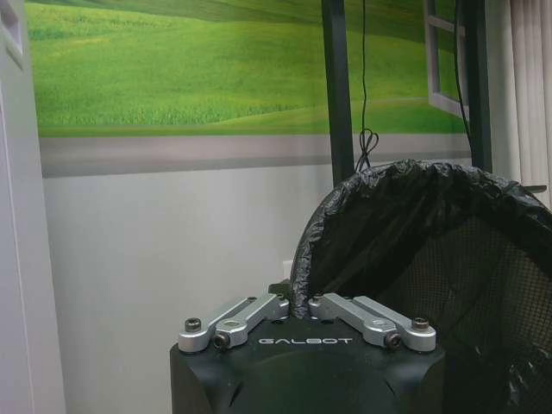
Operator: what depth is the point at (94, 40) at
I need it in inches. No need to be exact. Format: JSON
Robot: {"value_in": 30}
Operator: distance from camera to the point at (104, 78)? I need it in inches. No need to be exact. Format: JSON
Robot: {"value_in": 30}
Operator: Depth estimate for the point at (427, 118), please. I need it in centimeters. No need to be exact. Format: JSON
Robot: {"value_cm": 111}
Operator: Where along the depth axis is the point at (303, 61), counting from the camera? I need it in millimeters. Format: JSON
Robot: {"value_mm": 946}
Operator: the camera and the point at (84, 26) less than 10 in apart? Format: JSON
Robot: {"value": false}
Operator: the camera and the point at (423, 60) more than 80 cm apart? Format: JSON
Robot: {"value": true}
